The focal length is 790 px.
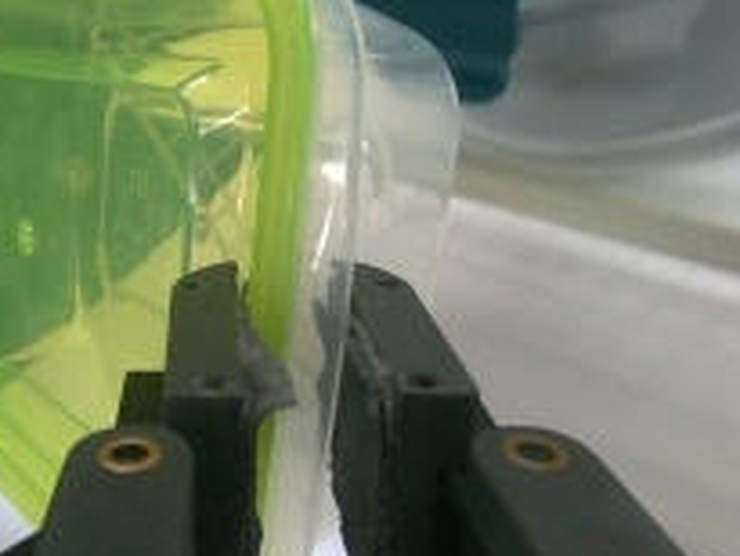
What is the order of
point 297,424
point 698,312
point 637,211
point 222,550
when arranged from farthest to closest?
1. point 637,211
2. point 698,312
3. point 297,424
4. point 222,550

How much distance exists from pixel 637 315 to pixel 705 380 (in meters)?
0.048

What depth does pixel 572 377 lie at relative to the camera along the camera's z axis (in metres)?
0.401

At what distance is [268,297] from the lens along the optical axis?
0.325ft

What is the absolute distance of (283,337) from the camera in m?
0.097

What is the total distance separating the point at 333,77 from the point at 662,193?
1.324 feet

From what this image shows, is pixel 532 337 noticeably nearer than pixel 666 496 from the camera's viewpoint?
No

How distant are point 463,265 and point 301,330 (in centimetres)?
37.9

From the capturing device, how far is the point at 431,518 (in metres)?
0.081

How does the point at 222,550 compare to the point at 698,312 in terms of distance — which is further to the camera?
the point at 698,312

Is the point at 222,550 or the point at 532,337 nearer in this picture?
the point at 222,550

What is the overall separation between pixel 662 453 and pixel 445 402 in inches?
12.24

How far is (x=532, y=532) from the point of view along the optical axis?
64mm

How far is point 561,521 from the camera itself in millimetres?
66

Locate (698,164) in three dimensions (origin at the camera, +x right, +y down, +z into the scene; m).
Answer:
(0.176, -0.062, 0.471)

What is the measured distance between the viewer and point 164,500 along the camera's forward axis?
0.061m

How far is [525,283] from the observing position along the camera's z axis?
1.475ft

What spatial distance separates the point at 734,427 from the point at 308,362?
31.0 centimetres

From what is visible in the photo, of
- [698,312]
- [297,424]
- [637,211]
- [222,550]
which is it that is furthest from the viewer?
[637,211]

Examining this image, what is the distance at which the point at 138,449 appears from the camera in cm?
6.7

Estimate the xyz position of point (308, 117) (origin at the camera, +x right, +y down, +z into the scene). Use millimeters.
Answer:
(-8, -19, 94)

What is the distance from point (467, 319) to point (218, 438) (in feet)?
1.234

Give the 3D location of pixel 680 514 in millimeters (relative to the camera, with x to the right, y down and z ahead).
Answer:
(121, 95, 341)
